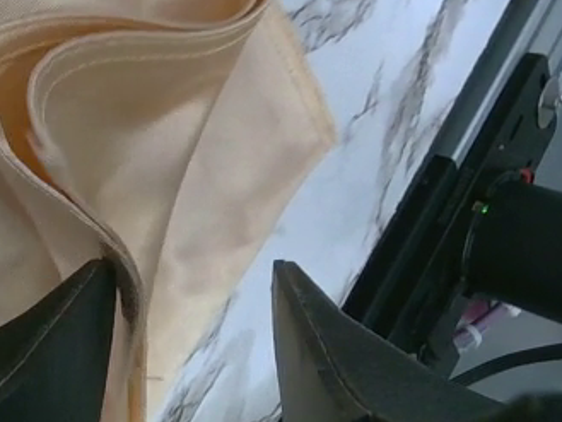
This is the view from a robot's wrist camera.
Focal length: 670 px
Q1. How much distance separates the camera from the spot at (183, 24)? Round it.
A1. The spot at (183, 24) has a depth from the camera of 16 centimeters.

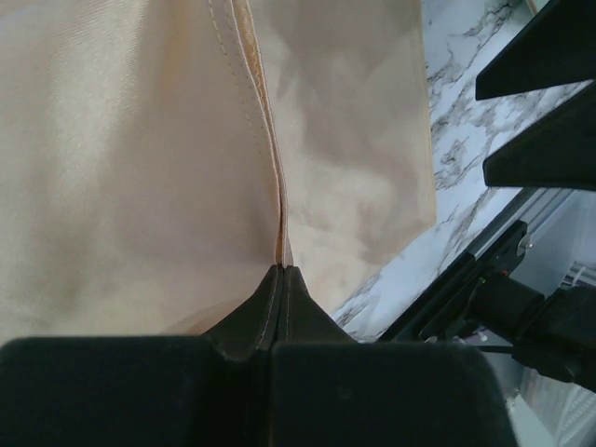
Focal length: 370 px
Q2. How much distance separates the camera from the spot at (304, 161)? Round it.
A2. The spot at (304, 161) has a depth from the camera of 21 centimeters.

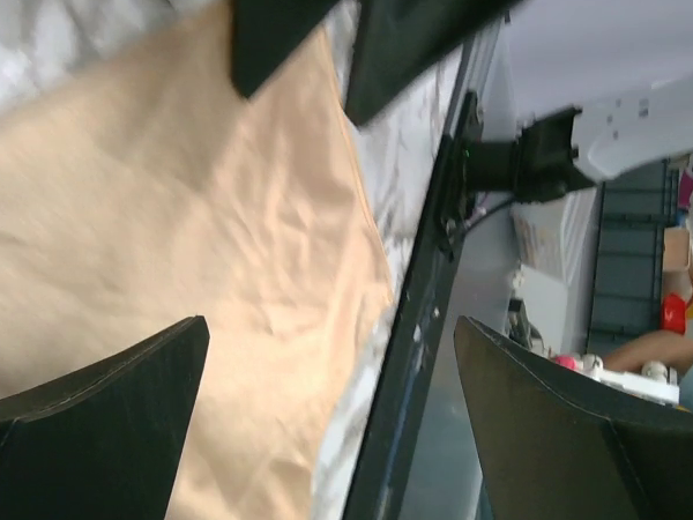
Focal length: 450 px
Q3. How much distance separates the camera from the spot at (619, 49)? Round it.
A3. The spot at (619, 49) has a depth from the camera of 69 centimeters.

